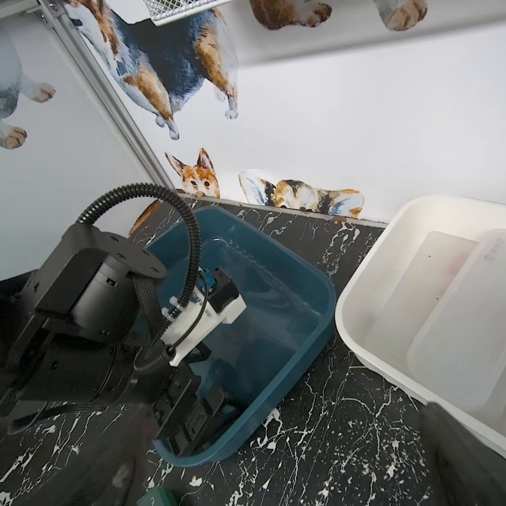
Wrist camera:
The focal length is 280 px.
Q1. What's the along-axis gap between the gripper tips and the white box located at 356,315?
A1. 204 mm

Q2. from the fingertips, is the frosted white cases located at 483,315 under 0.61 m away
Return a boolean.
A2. True

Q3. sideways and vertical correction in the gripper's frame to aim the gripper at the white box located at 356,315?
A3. 80 mm to the right, 117 mm down

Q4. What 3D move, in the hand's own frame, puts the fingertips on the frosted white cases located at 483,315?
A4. 203 mm to the right, 94 mm down, 175 mm forward

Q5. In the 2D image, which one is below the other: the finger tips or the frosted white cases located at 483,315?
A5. The finger tips

